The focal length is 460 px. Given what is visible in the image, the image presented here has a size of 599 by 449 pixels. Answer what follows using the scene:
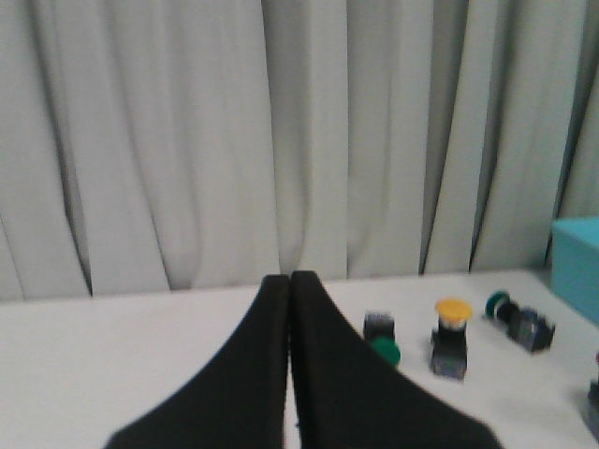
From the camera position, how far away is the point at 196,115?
0.61 m

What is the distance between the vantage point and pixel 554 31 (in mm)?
617

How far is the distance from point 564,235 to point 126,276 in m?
0.62

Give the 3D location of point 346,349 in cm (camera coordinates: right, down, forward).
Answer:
(0.9, 2.7, 8.4)

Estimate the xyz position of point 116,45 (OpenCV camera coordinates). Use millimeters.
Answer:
(-226, -195, 569)

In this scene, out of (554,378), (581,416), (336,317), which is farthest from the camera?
(554,378)

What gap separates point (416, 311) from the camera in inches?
25.56

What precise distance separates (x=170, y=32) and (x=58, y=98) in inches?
6.74

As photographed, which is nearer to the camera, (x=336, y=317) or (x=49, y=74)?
(x=336, y=317)

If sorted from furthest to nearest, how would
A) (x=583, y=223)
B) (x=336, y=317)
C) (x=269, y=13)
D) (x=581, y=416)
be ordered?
(x=583, y=223) > (x=269, y=13) > (x=581, y=416) > (x=336, y=317)

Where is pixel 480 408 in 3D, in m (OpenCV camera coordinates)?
(0.186, 0.210, 0.476)

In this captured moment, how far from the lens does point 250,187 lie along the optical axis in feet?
2.14

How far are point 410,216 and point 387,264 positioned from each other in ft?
0.29

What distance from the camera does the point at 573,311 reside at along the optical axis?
64.0 centimetres

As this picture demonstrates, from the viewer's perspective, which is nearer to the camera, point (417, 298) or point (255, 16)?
point (255, 16)

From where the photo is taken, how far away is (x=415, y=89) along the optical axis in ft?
2.06

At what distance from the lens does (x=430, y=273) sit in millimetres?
746

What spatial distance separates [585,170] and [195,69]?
59.6 centimetres

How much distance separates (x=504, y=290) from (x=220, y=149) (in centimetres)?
47.4

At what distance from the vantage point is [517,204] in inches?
28.02

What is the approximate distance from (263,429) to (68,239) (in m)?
0.67

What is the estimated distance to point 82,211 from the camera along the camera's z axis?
64.1 cm

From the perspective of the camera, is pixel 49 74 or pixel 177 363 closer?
pixel 177 363
